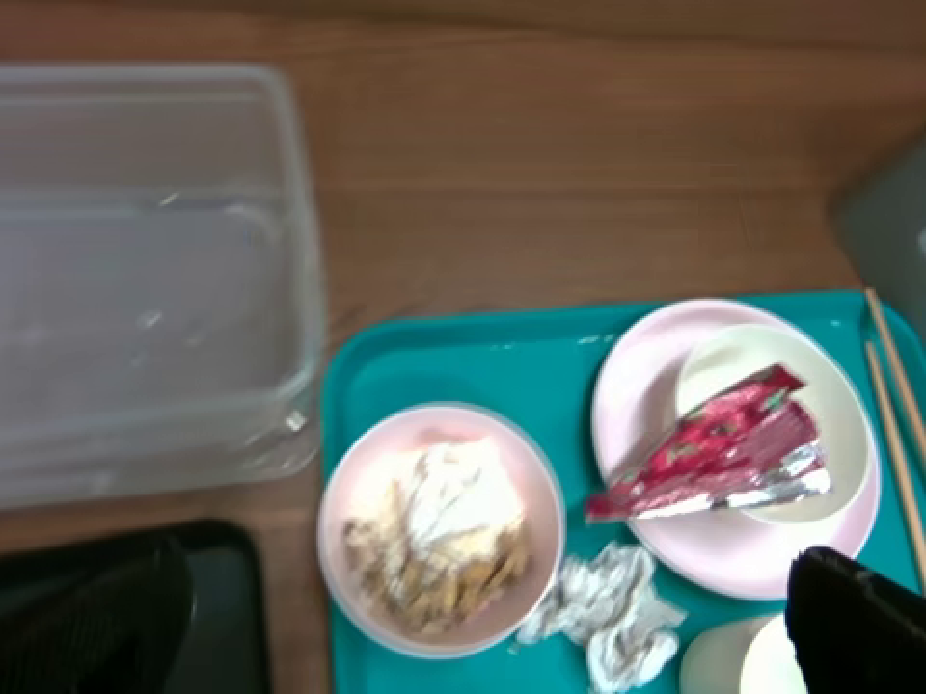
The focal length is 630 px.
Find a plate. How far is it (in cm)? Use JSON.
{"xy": [732, 552], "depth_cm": 36.9}
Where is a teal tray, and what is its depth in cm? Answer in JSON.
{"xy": [510, 363], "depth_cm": 39.9}
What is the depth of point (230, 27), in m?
0.470
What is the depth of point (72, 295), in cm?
36.7
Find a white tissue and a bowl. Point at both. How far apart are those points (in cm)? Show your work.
White tissue: at (599, 606), depth ≈ 32.5 cm
Bowl: at (436, 423), depth ≈ 33.8 cm
Offset in the image plane ≈ 12.7 cm
Depth offset = 33.8 - 32.5 = 1.3 cm
Total distance = √(offset in the image plane² + depth offset²) = √(12.7² + 1.3²) = 12.8 cm
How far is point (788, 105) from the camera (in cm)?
54.2
